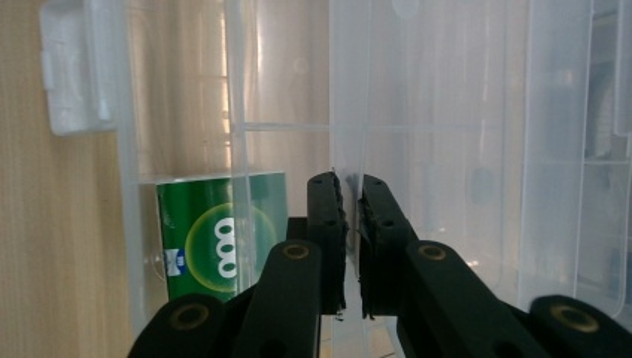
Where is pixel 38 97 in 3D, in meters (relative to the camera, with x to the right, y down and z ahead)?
(-0.182, -0.053, 0.211)

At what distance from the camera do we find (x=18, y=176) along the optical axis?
0.209 m

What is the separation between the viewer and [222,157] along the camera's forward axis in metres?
0.251

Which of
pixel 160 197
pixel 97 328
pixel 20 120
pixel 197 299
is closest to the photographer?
pixel 197 299

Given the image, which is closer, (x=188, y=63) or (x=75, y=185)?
(x=75, y=185)

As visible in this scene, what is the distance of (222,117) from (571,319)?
0.240 meters

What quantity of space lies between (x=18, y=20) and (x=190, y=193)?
0.531 feet

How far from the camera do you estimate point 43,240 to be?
216mm

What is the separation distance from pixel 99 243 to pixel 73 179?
0.048 meters

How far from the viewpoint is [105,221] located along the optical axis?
23.2cm

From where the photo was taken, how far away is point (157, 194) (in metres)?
0.178

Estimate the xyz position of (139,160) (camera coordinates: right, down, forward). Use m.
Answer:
(-0.129, -0.013, 0.236)

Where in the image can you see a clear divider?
(351, 96)

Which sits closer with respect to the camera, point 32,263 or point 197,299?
point 197,299

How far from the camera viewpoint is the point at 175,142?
0.799 feet

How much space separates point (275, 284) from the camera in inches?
2.46

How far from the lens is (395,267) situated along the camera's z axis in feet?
0.259

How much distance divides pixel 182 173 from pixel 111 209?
0.182 ft
